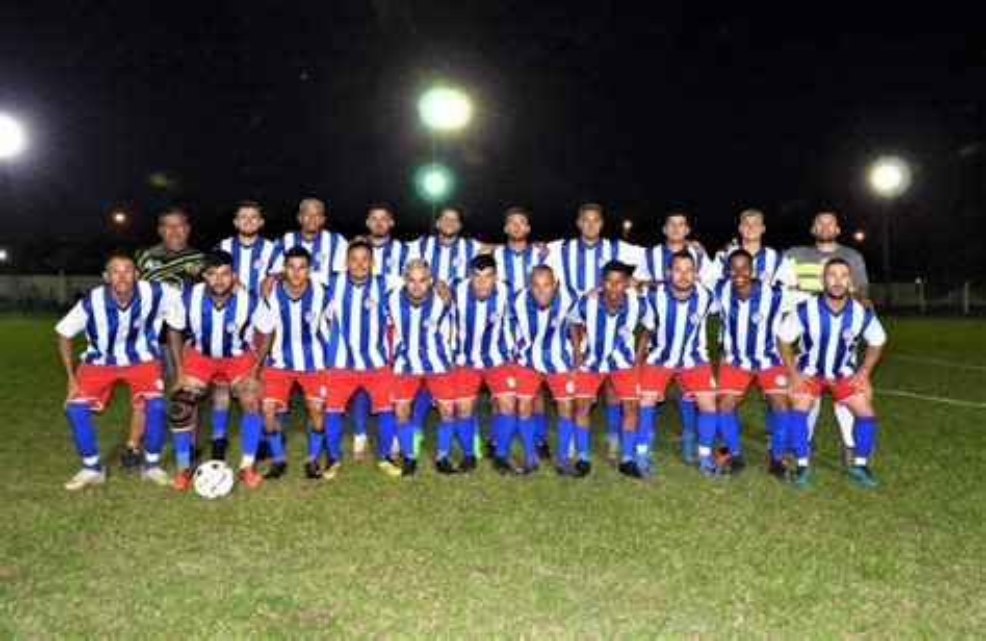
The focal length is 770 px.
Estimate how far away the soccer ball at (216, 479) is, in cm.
513.3
